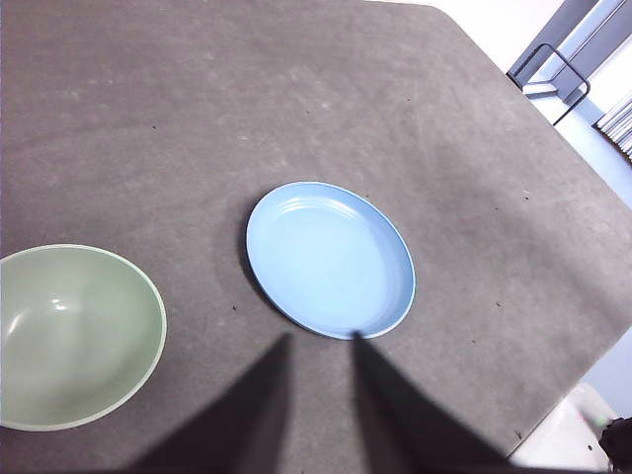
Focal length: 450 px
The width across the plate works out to 20.0 centimetres.
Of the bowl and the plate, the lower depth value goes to the bowl.
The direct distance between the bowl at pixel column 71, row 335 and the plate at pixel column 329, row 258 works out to 25.9 centimetres.
